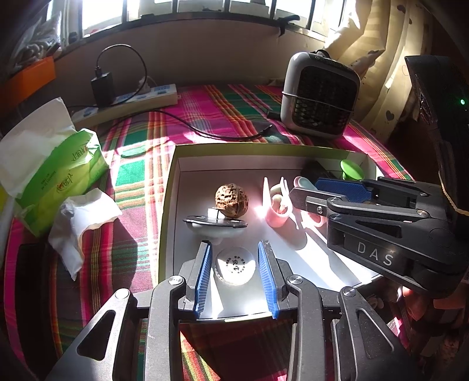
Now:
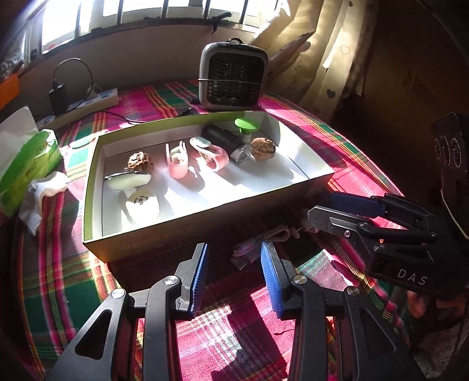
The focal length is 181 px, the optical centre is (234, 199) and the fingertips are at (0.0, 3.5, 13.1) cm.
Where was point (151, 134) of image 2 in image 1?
[238, 156]
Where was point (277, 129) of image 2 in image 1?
[372, 174]
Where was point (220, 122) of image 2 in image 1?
[322, 159]
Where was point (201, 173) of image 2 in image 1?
[303, 224]
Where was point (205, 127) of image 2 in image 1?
[307, 162]
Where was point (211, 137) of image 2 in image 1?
[315, 178]
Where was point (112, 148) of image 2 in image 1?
[189, 167]
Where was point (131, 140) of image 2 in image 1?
[212, 160]
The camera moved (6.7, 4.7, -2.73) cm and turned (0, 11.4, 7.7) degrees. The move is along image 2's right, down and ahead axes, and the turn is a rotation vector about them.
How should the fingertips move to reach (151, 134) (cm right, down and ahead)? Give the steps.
Same point in image 1: (238, 156)
Lens distortion: too large to triangulate
Estimated depth ≈ 20.0 cm
Right of the camera ≈ -10.4 cm
Down from the camera ≈ -8.2 cm
Offset = (right, down, depth) - fingertips = (-10.4, -8.2, 20.0) - (0.0, 3.5, 13.1) = (-10.4, -11.7, 6.9) cm
Between the fingers? no
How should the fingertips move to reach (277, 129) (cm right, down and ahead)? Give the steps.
Same point in image 1: (372, 174)
Lens distortion: too large to triangulate
Estimated depth ≈ 24.1 cm
Right of the camera ≈ 6.3 cm
Down from the camera ≈ -10.1 cm
Offset = (right, down, depth) - fingertips = (6.3, -10.1, 24.1) - (0.0, 3.5, 13.1) = (6.3, -13.6, 11.0) cm
Between the fingers? no
